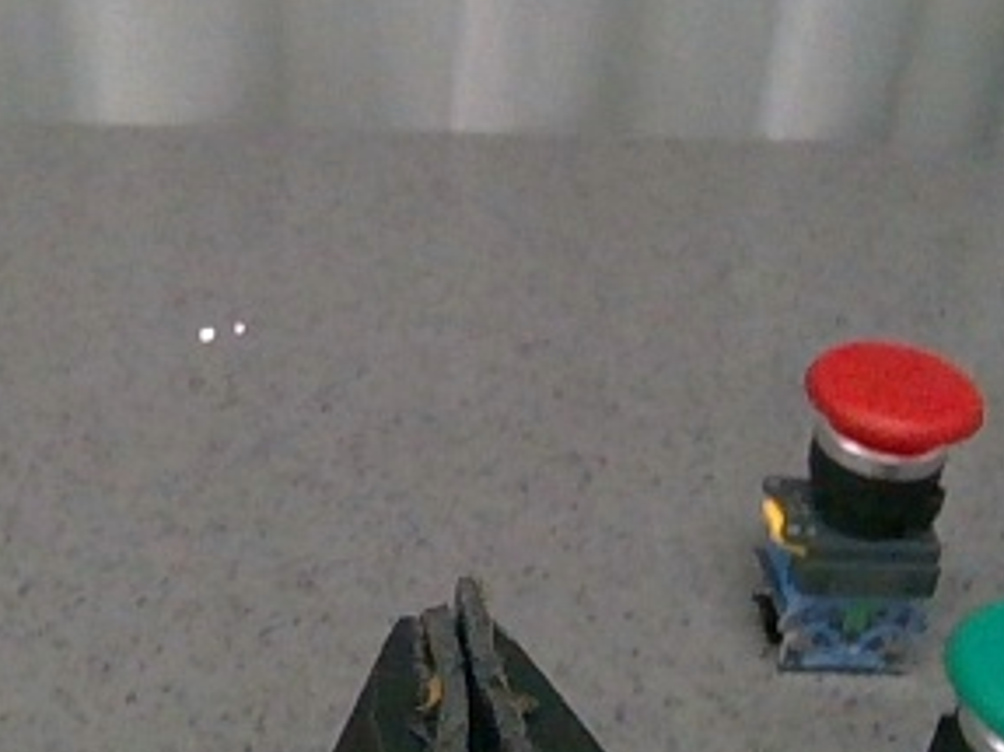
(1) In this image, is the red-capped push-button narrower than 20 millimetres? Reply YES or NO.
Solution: NO
